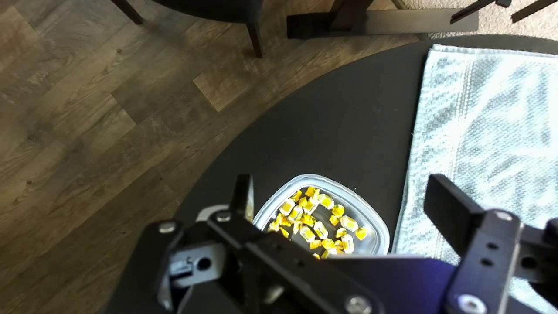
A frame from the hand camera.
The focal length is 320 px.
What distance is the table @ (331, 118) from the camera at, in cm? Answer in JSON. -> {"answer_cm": 46.2}
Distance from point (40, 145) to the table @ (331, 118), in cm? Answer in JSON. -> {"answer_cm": 121.7}
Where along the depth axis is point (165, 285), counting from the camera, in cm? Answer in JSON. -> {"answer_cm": 8.4}
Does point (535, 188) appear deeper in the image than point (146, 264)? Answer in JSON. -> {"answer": true}
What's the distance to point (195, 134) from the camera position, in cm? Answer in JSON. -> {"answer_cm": 120.2}
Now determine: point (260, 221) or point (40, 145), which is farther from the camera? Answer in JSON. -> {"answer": "point (40, 145)"}
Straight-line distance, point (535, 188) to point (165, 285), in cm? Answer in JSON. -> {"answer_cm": 55.4}
